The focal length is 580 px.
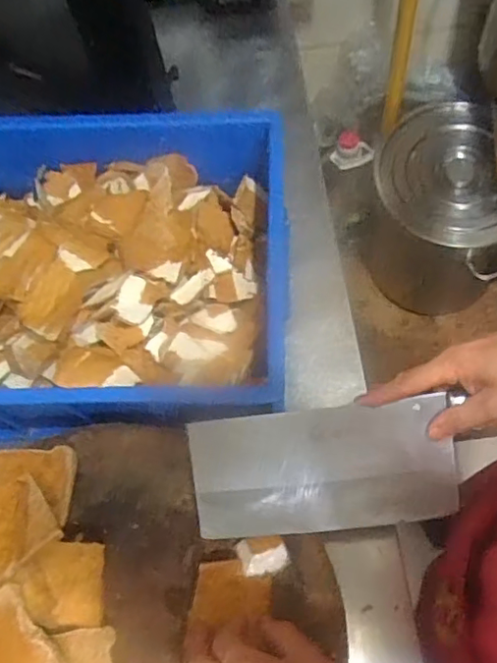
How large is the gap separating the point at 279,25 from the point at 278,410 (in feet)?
1.969

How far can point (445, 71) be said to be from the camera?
4.353 feet

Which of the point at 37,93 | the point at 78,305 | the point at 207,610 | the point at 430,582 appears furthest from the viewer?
the point at 37,93

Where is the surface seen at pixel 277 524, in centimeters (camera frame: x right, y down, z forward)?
(2.7, 18.0, 50.6)

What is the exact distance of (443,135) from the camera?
4.306 ft

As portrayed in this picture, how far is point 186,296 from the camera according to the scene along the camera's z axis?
1.871 ft

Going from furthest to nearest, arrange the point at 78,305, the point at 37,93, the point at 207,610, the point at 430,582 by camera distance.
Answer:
the point at 37,93, the point at 430,582, the point at 78,305, the point at 207,610

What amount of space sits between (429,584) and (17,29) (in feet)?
2.663

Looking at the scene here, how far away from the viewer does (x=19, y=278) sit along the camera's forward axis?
0.535m

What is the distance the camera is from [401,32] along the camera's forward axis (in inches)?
49.90

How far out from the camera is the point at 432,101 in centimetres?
136.9

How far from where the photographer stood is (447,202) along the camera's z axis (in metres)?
1.258

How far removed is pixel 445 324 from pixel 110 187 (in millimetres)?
1076

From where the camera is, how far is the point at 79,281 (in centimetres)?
55.0

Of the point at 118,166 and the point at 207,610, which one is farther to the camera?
the point at 118,166

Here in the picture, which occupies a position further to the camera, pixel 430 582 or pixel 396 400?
pixel 430 582

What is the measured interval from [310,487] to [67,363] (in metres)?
0.249

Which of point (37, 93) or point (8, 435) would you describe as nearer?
point (8, 435)

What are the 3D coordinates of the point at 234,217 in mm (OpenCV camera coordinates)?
(-12, -114, 651)

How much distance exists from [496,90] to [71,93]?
925 mm

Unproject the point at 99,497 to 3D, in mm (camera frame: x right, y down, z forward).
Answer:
(-142, 164, 549)

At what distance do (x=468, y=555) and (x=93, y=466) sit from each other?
40.0 centimetres

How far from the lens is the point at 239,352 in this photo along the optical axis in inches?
22.89
